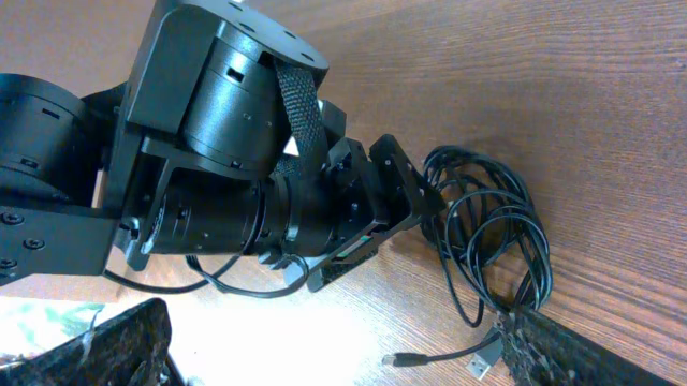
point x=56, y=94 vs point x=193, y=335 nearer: point x=56, y=94
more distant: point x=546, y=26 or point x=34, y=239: point x=546, y=26
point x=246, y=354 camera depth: 43.7cm
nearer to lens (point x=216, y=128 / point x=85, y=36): point x=216, y=128
